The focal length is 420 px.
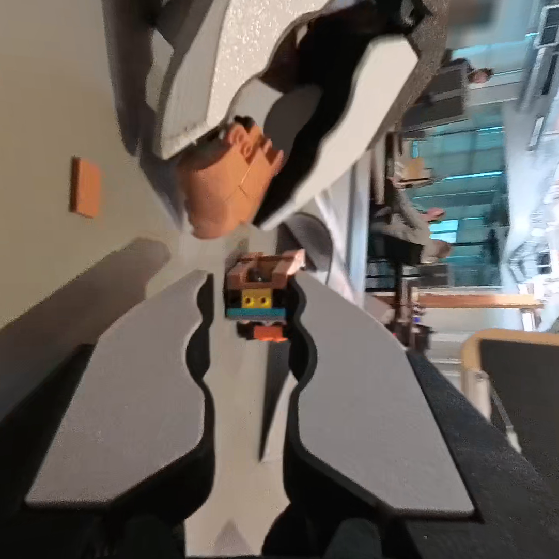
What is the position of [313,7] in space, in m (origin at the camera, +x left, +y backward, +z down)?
(-0.010, -0.138, -0.085)

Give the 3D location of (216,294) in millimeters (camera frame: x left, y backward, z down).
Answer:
(33, -203, 8)

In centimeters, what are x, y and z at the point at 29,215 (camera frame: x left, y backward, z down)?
(6.5, -10.3, -1.6)

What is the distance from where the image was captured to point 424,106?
198.6 centimetres

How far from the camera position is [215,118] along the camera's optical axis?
0.14m

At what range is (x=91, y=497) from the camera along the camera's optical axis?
2.36 inches

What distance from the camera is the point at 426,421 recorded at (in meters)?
0.08

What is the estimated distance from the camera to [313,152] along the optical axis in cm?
16.8

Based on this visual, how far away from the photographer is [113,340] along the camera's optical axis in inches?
3.64

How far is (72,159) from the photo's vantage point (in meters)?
0.12

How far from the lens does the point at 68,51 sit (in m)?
0.12

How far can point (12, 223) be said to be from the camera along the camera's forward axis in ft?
0.32
